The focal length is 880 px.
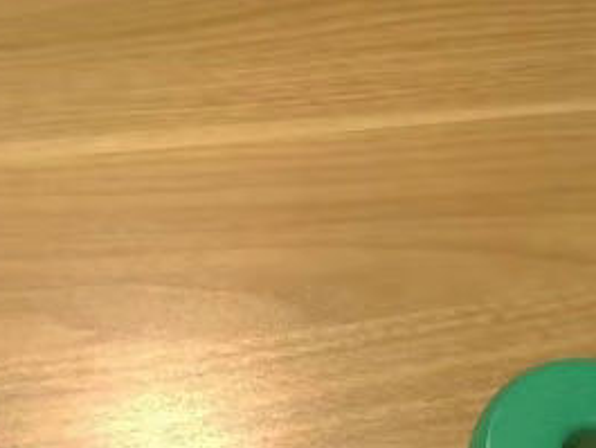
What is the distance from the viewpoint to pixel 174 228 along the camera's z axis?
0.951 ft

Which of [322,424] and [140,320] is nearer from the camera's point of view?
[322,424]

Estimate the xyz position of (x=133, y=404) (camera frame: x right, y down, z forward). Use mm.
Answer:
(-43, 47, 250)

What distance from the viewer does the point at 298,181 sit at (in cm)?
29.7

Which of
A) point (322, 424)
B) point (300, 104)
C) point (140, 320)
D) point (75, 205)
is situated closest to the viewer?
point (322, 424)

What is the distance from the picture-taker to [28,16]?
1.243 ft

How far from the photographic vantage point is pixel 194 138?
0.316m

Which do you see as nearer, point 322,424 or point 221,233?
point 322,424

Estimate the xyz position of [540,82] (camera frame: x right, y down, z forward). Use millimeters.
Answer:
(90, -52, 316)

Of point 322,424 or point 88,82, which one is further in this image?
point 88,82

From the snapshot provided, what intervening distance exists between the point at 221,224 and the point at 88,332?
0.170 ft

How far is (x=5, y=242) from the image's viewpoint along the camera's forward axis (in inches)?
11.61

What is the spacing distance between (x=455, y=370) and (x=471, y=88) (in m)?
0.117

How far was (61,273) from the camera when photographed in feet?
0.930

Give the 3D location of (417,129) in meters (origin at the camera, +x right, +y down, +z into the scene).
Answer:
(0.042, -0.033, 0.307)

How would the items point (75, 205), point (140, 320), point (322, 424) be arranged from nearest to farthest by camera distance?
point (322, 424) < point (140, 320) < point (75, 205)

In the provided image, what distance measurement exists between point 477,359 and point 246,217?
88 mm

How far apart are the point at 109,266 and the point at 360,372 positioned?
8.7cm

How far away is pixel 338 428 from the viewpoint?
0.237m

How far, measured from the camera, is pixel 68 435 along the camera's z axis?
9.69 inches

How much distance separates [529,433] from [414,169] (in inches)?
4.31

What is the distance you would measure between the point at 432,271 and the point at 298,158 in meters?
0.067

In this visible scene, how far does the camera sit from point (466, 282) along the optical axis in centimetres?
26.2
